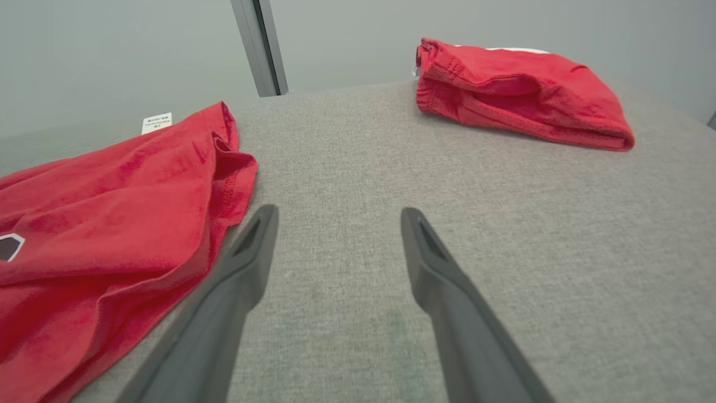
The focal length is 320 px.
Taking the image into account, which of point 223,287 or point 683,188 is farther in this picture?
point 683,188

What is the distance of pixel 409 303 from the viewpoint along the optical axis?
0.142 metres

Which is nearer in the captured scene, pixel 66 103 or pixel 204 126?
pixel 204 126

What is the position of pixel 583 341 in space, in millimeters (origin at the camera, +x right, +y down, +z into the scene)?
(90, 56, 127)

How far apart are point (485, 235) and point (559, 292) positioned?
1.62 inches

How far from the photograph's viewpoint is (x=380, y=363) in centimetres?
12.5

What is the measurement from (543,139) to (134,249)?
0.261m

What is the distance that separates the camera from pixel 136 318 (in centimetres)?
13.6

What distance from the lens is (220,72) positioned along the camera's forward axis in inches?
23.16

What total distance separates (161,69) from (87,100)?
0.188 metres

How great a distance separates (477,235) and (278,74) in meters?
0.562

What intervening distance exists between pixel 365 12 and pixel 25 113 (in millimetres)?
751

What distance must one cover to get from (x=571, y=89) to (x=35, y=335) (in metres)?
0.331

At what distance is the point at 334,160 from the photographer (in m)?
0.224

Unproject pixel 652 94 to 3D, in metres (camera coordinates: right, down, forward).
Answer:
(0.273, -0.099, 0.290)

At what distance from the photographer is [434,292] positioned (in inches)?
3.24

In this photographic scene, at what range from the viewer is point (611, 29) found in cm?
58.3

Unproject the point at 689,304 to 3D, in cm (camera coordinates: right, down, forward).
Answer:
(14.3, 4.4, 13.5)

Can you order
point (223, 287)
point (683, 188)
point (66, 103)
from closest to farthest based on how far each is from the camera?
1. point (223, 287)
2. point (683, 188)
3. point (66, 103)

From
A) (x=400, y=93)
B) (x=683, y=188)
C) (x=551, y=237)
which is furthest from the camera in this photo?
(x=400, y=93)

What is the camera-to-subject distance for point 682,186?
0.190 metres

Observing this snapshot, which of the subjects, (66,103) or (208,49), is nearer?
(208,49)

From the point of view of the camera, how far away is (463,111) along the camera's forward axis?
0.787 feet
